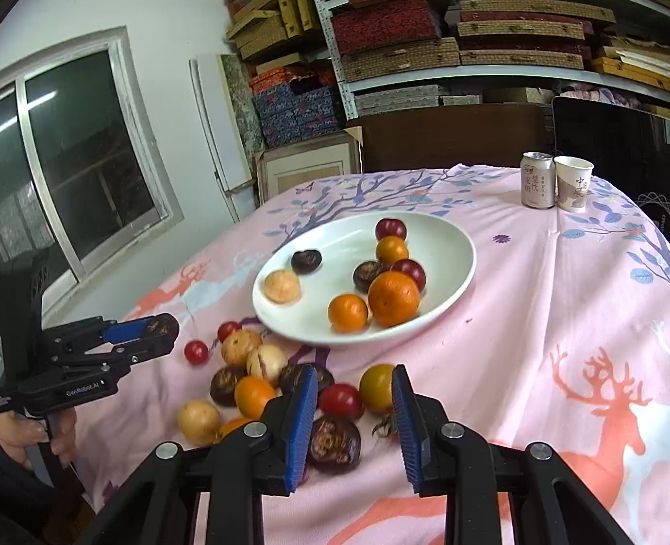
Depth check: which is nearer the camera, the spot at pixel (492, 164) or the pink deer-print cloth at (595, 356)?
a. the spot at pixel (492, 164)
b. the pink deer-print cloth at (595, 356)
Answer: b
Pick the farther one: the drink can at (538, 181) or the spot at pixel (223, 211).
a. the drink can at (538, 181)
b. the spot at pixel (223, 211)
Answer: b
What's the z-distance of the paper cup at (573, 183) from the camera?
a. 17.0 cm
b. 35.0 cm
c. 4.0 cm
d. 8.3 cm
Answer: b
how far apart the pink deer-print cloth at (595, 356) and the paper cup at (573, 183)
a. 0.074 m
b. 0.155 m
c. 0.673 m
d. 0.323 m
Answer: d
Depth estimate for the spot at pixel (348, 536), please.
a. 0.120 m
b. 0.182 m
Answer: a
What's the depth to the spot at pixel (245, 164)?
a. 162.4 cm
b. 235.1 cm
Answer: a
